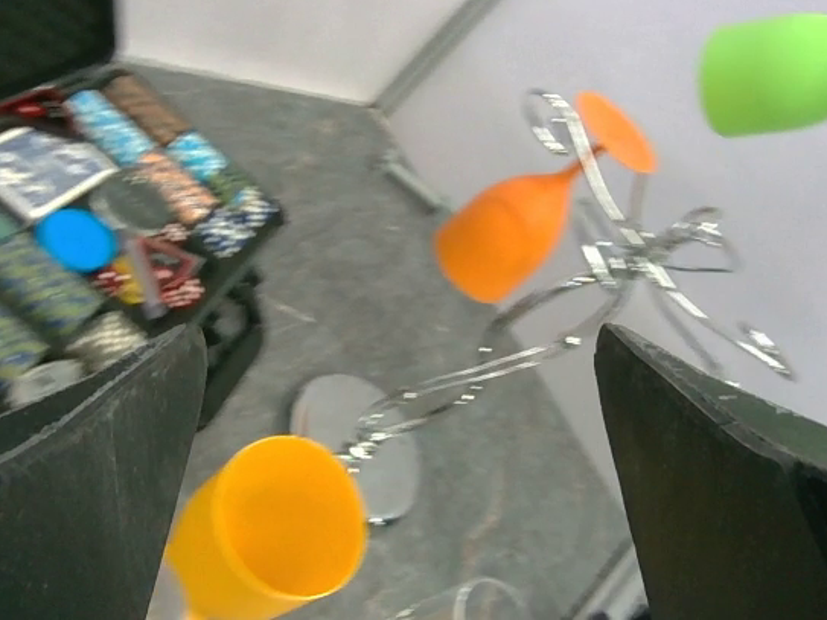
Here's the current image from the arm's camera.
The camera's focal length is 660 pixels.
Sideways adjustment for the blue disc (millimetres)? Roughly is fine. Left by 234 mm
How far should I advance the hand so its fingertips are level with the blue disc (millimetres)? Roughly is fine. 224 mm
